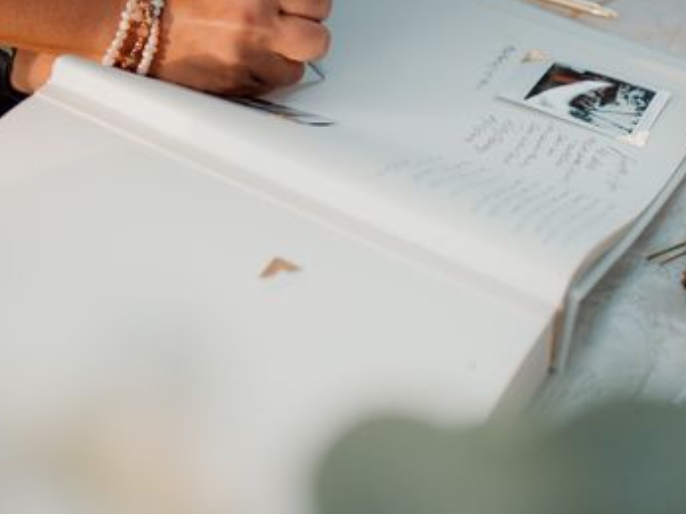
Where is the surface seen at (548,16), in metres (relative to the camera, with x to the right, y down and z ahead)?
(0.16, -0.19, 0.94)

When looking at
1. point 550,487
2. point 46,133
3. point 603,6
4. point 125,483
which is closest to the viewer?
point 550,487

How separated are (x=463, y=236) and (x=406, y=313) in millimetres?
71

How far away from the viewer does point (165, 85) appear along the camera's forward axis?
0.81 metres

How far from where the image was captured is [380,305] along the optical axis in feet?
2.16

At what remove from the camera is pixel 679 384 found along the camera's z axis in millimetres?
327

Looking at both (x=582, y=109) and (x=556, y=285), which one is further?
(x=582, y=109)

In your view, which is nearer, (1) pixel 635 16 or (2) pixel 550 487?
(2) pixel 550 487

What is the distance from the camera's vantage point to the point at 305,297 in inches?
26.0

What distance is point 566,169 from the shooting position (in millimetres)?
798

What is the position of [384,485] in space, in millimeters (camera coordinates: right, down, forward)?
(8, 46, 241)

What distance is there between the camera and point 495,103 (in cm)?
85

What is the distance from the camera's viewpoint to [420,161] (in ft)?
2.53

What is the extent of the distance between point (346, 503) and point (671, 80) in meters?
0.72

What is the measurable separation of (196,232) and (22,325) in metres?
0.11

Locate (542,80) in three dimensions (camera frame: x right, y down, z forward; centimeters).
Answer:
(15, -13, 87)

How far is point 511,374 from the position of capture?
24.5 inches

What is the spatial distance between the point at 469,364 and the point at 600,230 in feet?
0.49

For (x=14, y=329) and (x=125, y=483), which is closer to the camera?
(x=125, y=483)

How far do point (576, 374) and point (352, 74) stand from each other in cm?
30

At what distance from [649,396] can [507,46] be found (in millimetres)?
686

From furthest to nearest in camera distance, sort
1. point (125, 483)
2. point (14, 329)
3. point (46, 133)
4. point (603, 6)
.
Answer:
point (603, 6)
point (46, 133)
point (14, 329)
point (125, 483)

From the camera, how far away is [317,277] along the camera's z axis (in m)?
0.67
